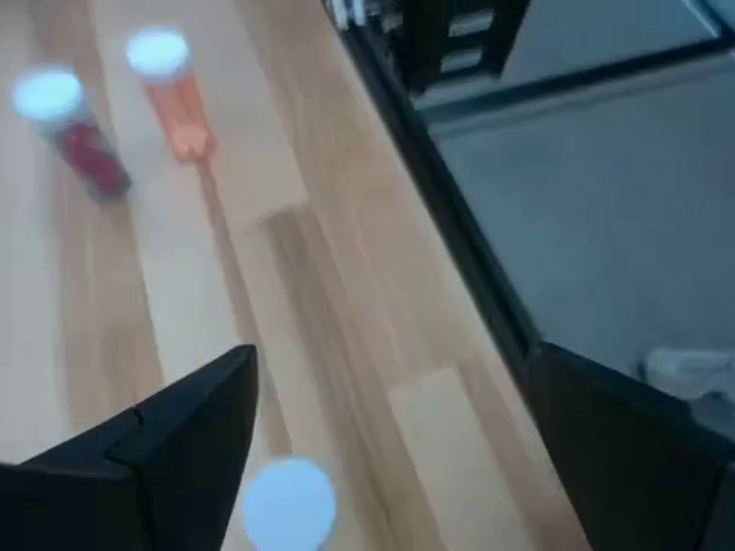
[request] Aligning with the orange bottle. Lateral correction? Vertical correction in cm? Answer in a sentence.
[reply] The lateral and vertical move bringing the gripper in line with the orange bottle is 9.1 centimetres to the left and 7.3 centimetres up.
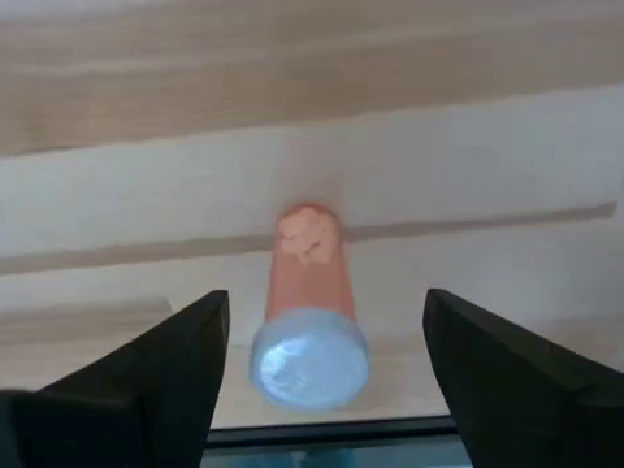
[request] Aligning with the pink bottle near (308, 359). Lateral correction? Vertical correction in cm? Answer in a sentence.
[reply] The lateral and vertical move bringing the gripper in line with the pink bottle is 0.6 centimetres to the left and 0.2 centimetres down.
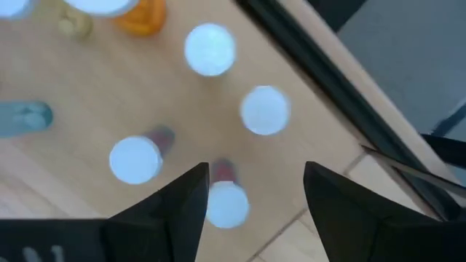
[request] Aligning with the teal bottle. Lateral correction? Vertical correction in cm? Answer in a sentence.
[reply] The lateral and vertical move bringing the gripper in line with the teal bottle is 15.3 centimetres to the left and 0.9 centimetres up.
